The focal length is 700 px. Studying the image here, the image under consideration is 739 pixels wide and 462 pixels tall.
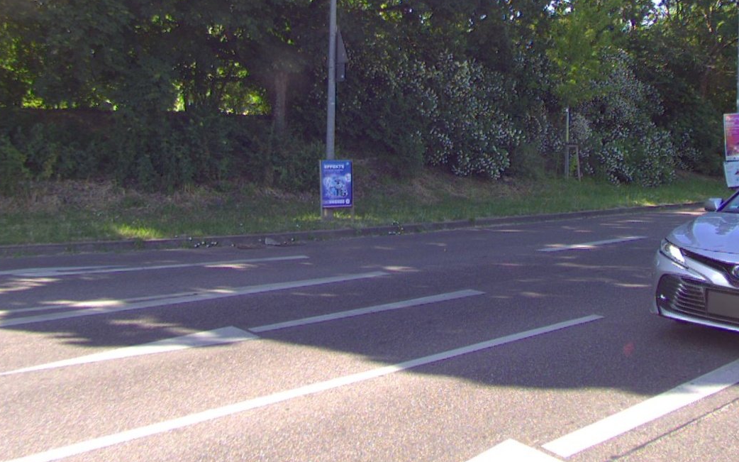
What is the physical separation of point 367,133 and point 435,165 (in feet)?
7.17

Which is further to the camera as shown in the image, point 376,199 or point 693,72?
point 693,72

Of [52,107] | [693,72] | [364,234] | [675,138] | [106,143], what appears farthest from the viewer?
[693,72]

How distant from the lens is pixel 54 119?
15.5 metres

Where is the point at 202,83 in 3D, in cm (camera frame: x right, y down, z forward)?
(-449, -378, 1843)

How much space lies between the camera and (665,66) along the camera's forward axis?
34303 millimetres

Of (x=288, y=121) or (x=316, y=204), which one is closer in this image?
(x=316, y=204)

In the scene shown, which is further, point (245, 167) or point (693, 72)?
point (693, 72)

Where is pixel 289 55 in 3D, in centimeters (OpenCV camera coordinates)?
(-172, -361, 1471)

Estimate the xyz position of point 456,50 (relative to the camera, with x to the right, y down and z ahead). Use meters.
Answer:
(3.22, -6.39, 25.60)

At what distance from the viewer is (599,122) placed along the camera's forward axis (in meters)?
26.3

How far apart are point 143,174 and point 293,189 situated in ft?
11.3

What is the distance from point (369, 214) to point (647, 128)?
61.8 ft

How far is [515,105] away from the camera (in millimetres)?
23051

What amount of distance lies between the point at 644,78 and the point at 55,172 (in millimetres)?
21383

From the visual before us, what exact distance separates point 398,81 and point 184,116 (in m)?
6.04

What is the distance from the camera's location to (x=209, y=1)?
43.8 feet

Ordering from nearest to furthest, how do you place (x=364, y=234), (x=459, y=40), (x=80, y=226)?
(x=80, y=226) < (x=364, y=234) < (x=459, y=40)

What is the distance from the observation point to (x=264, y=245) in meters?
11.6

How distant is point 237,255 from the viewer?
33.0 feet

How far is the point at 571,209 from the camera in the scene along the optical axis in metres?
17.2

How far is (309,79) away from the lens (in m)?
19.4

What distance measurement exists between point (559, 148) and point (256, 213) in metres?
12.8
